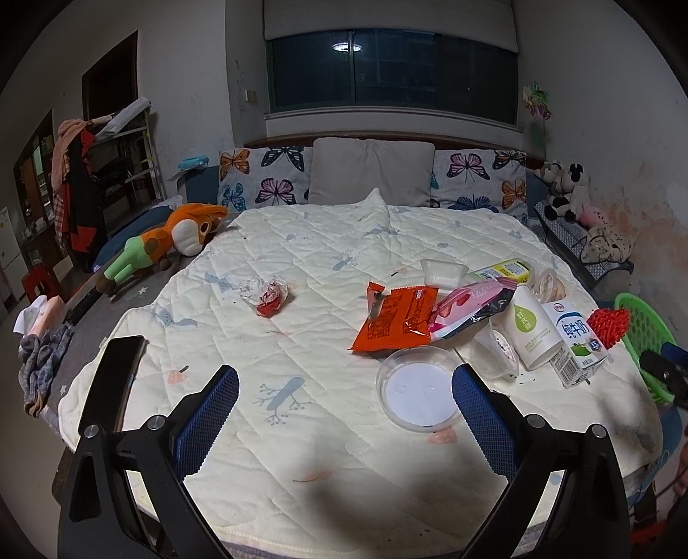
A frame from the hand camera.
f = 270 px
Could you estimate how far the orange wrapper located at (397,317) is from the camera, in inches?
It's roughly 11 inches from the lens.
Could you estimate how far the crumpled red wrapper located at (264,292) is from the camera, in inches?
It's roughly 13 inches from the lens.
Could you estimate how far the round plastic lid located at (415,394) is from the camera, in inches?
It's roughly 9 inches from the lens.
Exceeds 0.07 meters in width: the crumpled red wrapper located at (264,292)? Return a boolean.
false
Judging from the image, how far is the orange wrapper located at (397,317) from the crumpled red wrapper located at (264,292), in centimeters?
Somewhere around 16 centimeters.
